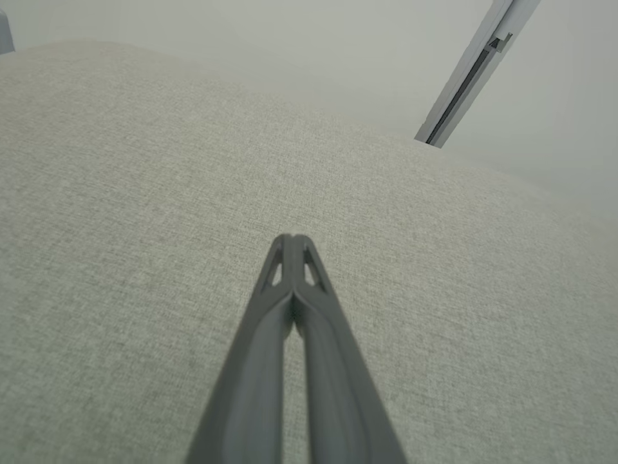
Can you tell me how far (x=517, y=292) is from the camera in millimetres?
230

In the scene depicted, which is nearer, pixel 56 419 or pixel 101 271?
pixel 56 419

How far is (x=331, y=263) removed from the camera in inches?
7.69

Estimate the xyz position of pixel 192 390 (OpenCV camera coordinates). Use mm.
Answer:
(-48, 65, 129)

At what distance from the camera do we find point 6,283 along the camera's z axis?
135 mm

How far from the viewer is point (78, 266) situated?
0.491 feet

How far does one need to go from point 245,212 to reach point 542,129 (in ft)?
2.468

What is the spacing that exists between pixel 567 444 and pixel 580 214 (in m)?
0.323

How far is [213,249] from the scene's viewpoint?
0.178 meters

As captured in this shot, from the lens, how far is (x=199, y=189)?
209 millimetres

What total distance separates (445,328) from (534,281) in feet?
0.367

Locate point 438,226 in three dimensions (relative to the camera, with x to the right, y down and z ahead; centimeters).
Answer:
(10.6, -0.5, 25.9)

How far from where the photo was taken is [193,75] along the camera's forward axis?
14.26 inches

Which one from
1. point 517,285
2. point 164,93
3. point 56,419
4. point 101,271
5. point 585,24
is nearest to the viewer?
point 56,419

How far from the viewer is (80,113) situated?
238 millimetres

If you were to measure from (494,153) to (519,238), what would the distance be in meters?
0.536

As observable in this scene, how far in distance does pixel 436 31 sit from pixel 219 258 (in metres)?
0.637

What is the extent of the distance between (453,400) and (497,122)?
0.700 meters

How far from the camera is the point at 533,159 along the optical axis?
719 millimetres

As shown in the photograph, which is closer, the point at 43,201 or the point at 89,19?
the point at 43,201

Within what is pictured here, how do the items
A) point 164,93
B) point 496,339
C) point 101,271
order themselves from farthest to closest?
point 164,93 > point 496,339 > point 101,271

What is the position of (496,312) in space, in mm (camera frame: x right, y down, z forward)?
(124, 53, 210)
